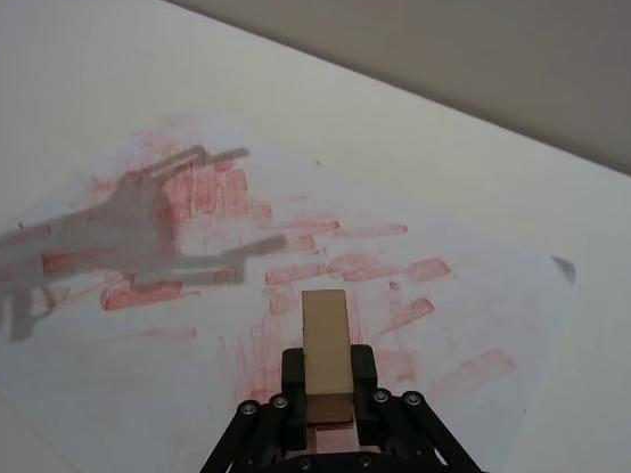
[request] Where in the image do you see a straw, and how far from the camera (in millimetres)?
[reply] Not in frame
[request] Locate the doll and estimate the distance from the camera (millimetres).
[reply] Not visible
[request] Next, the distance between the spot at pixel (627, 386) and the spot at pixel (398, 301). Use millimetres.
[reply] About 104 mm
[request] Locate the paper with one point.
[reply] (180, 348)
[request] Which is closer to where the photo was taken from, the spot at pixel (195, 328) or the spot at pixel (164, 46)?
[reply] The spot at pixel (195, 328)
